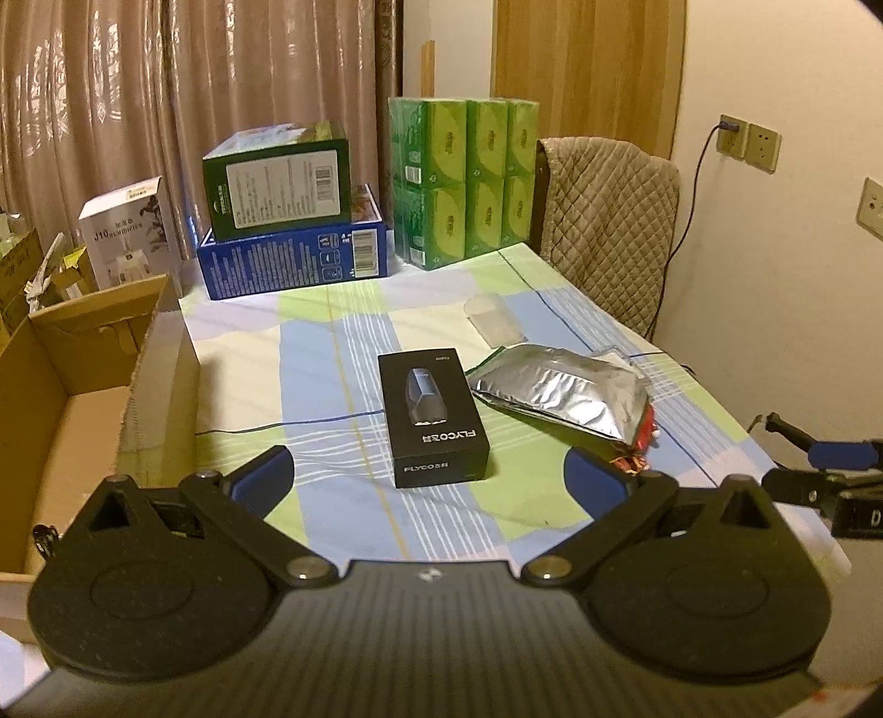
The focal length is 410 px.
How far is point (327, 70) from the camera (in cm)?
118.8
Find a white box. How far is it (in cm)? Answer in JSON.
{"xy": [127, 225], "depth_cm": 45.5}
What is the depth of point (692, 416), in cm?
39.7
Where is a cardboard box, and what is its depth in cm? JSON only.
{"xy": [280, 178], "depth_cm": 48.7}
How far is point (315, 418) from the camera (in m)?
0.391
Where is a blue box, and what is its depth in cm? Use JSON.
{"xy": [335, 253], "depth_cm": 57.4}
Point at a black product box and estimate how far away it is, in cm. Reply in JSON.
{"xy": [434, 425], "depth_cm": 33.6}
